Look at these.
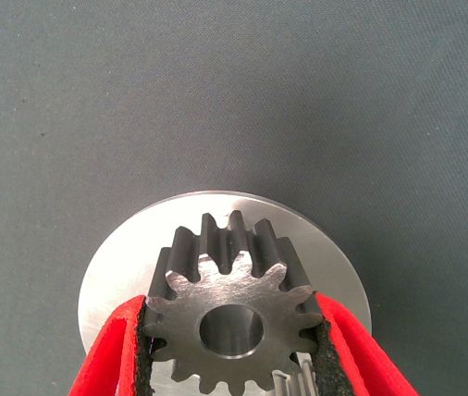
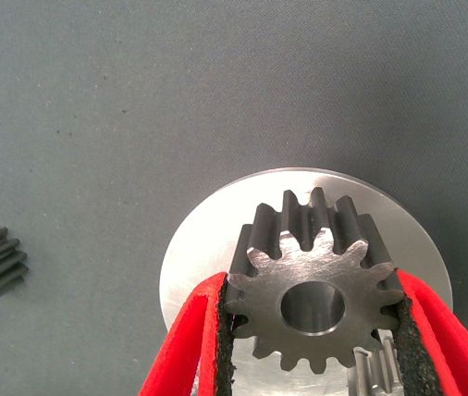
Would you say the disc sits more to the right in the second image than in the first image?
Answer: yes
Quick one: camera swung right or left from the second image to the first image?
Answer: right
